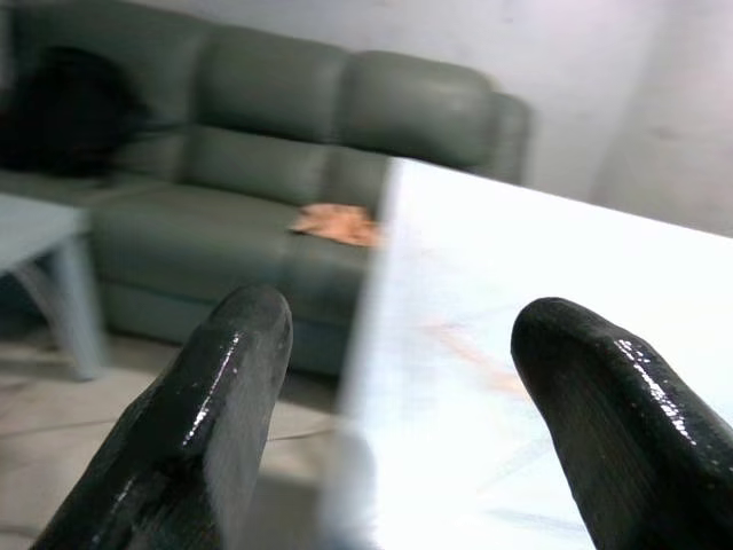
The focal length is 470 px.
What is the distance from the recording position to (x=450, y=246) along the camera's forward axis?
1.613 ft

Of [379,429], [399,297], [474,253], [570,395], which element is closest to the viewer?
[570,395]

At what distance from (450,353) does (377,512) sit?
13.3 centimetres

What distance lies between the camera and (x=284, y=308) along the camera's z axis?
9.7cm

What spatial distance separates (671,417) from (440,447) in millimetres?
167

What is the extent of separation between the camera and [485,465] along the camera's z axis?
211mm

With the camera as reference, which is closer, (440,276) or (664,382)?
(664,382)

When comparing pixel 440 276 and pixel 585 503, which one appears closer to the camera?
pixel 585 503

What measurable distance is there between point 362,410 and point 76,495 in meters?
0.183

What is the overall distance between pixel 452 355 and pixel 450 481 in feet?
0.341

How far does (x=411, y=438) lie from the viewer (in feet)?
0.714

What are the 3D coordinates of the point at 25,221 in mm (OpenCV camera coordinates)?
(-688, -97, 931)

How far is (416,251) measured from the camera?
45.8cm

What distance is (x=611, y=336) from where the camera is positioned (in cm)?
7.5

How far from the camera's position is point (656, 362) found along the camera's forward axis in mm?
69

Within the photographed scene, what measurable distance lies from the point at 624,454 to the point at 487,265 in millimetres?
411

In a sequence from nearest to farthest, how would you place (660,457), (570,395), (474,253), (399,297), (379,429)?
(660,457), (570,395), (379,429), (399,297), (474,253)

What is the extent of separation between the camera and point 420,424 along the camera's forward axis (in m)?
0.228

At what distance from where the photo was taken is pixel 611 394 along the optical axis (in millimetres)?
69

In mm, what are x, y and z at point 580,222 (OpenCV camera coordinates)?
(329, -75, 735)

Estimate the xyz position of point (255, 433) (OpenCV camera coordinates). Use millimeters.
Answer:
(-19, 28, 79)

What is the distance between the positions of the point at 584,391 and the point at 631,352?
10mm

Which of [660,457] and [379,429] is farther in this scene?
[379,429]
